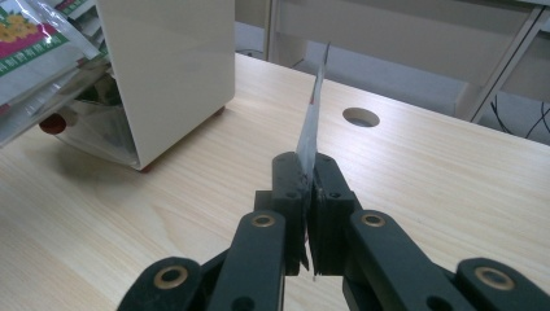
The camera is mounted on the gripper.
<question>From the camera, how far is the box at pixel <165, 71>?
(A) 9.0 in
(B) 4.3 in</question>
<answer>A</answer>
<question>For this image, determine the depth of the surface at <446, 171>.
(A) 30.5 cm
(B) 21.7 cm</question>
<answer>A</answer>
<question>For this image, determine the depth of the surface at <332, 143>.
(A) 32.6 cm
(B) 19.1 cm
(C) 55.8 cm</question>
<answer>A</answer>
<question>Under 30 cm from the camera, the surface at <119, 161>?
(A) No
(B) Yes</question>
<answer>B</answer>
